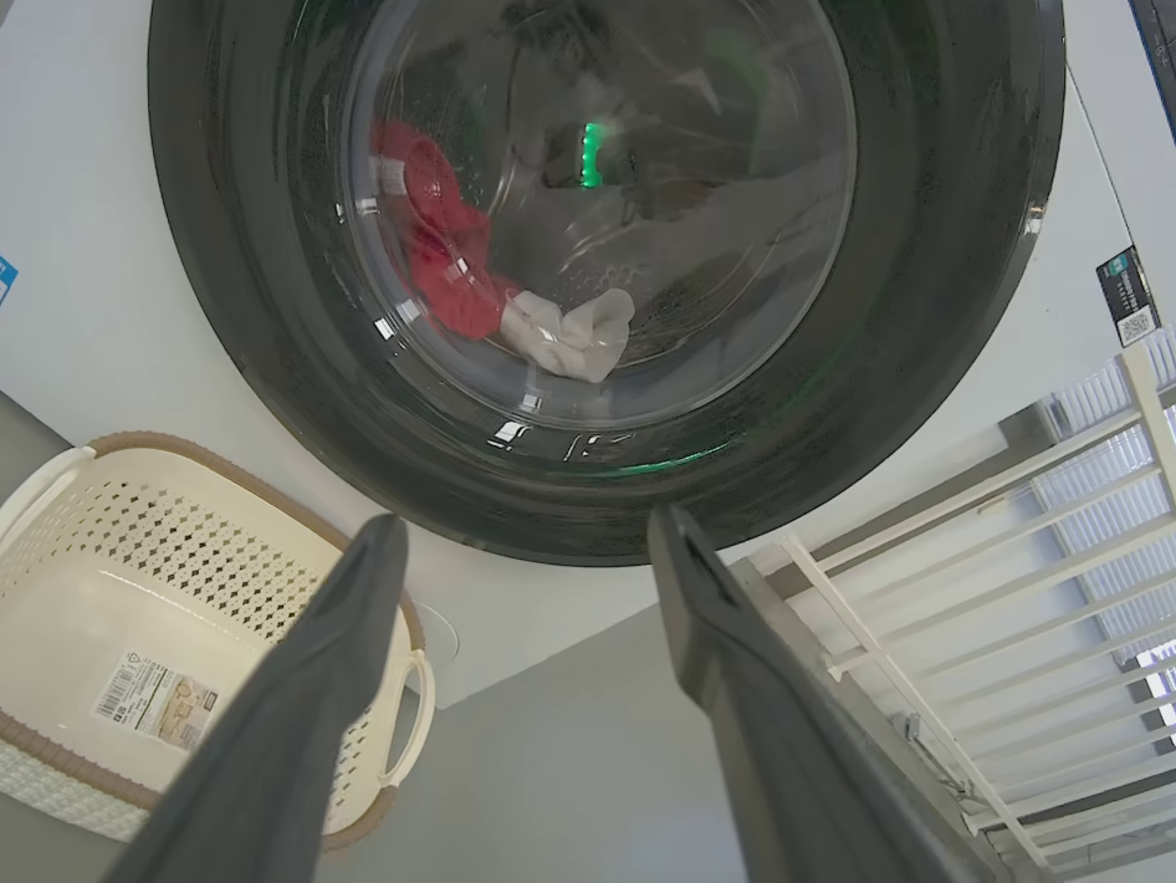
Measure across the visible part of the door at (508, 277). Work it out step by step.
Real size ≈ 44.5 cm
Edges: (189, 277), (1019, 277)
Apparent size = 1019 − 189 = 830 px
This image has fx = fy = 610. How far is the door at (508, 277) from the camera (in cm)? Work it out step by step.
Depth = focal length × real size ÷ apparent size = 610 × 44.5 ÷ 830 = 32.7 cm
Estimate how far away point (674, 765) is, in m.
0.90
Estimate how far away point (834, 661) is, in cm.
142.1
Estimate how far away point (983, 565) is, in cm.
128.6
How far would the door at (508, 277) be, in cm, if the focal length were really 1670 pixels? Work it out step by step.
Depth = focal length × real size ÷ apparent size = 1670 × 44.5 ÷ 830 = 89.5 cm
